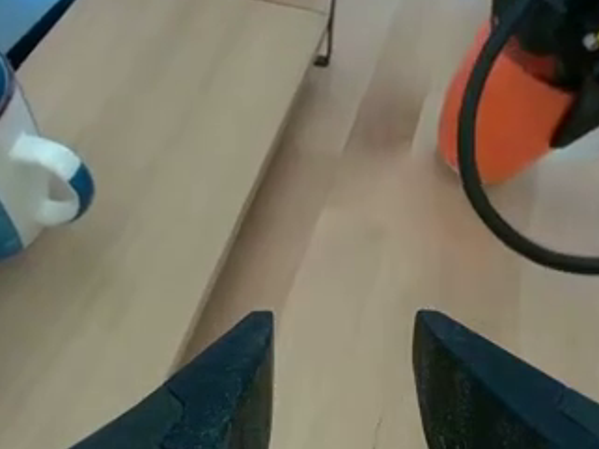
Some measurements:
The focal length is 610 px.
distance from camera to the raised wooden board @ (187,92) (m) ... 0.422
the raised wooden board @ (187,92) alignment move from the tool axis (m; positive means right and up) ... (-0.080, 0.001)
